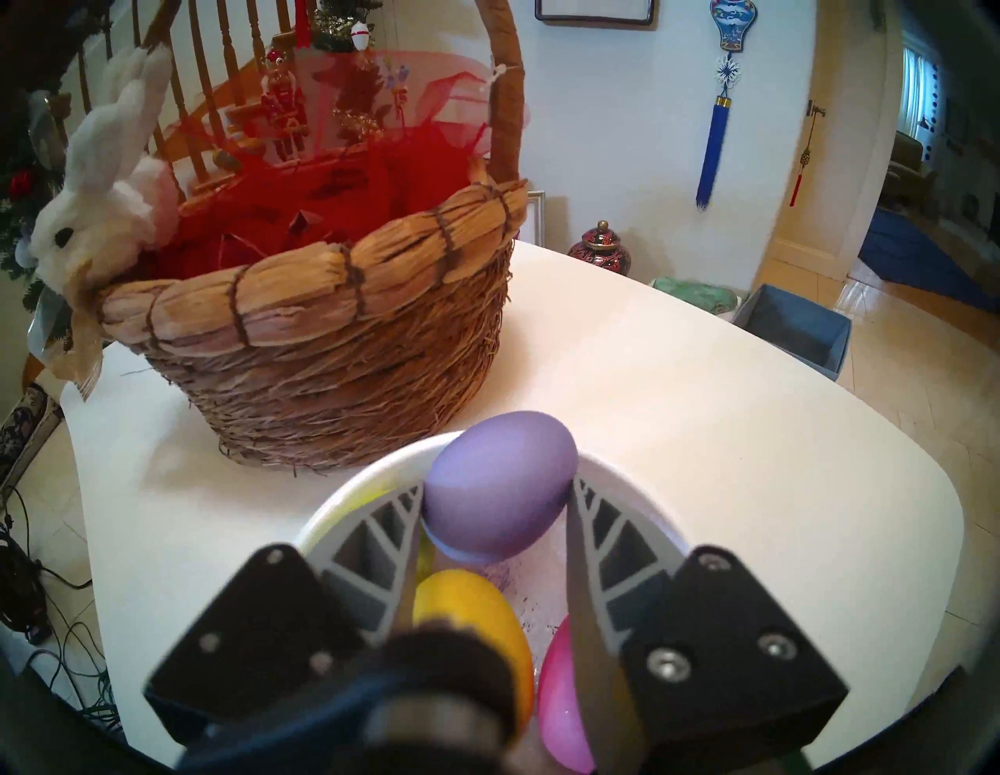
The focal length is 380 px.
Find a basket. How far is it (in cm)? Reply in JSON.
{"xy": [321, 356], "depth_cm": 14.3}
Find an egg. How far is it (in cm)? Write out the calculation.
Pixel: (498, 483)
Opposite edges: (434, 543), (566, 427)
Apparent size = sqrt((566 - 434)^2 + (543 - 427)^2) = 176 px
True size: about 5.3 cm
Distance = focal length * true size / apparent size = 380 * 5.3 / 176 = 11.4 cm
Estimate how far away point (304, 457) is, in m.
0.188
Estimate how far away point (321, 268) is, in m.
0.121
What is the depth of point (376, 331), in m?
0.148
